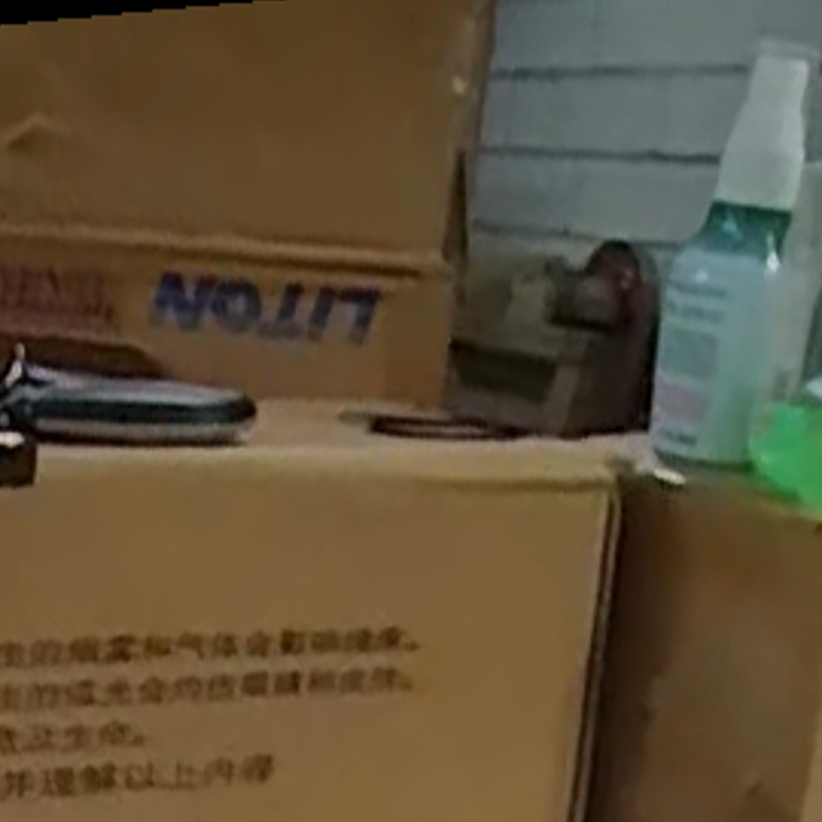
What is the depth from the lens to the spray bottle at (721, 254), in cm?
50.6
